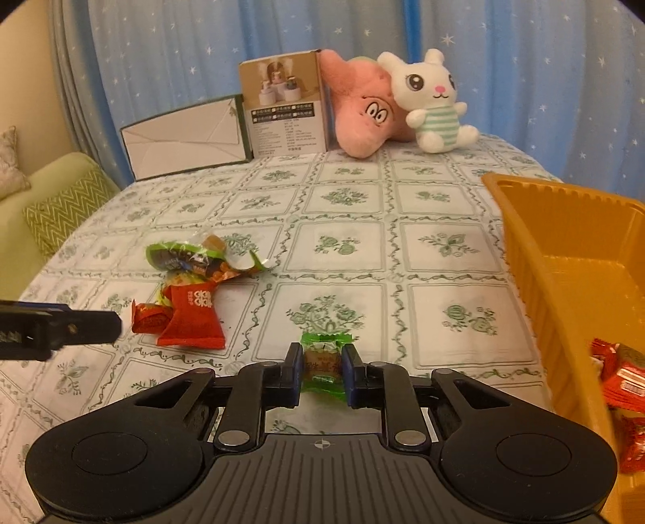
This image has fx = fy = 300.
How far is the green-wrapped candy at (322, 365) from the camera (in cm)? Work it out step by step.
Physical span ≈ 2.8 cm
Edges: (318, 391), (328, 333)
Span in the image = sqrt((328 - 318)^2 + (391 - 333)^2) = 59 px
Depth = focal length * physical span / span in the image = 300 * 2.8 / 59 = 14.2 cm
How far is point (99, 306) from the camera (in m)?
0.240
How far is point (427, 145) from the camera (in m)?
0.411
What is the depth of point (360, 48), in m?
0.524
